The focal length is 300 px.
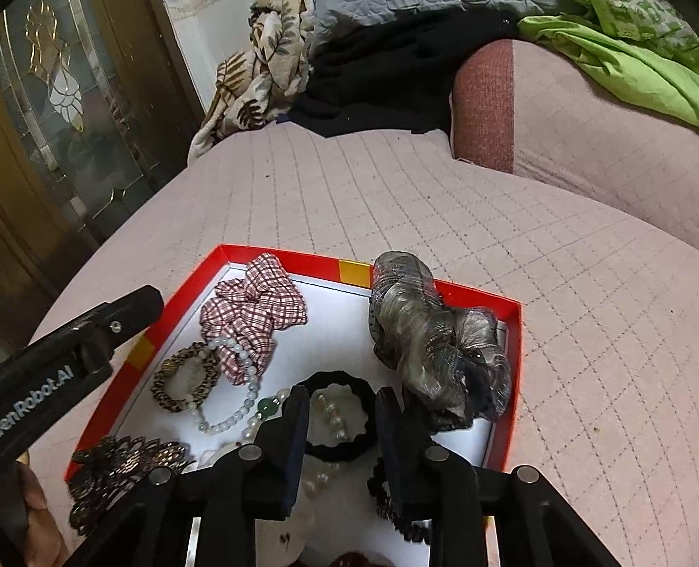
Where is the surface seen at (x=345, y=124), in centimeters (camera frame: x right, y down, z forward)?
(-0.6, -27.7, 47.5)

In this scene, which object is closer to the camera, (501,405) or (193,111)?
(501,405)

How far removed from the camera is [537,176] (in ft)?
1.211

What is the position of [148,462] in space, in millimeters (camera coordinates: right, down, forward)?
(-118, 101, 125)

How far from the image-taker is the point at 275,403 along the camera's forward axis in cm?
17.4

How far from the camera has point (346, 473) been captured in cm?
14.3

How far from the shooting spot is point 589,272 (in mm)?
223

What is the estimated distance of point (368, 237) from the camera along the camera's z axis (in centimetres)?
29.5

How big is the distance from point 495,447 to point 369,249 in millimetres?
201

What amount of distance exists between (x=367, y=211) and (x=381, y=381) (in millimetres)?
202

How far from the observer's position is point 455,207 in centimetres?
31.5

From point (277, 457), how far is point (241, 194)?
0.405 m

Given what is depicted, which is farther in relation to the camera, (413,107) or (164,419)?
(413,107)

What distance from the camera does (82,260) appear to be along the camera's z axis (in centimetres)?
64.1

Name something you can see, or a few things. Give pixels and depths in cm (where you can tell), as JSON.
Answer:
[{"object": "black hair tie", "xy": [341, 420]}, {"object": "red-rimmed tray", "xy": [513, 371], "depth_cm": 15.3}]

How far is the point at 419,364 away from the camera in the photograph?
122 millimetres

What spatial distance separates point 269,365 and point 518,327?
16.9 cm

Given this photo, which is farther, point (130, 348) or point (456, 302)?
point (130, 348)
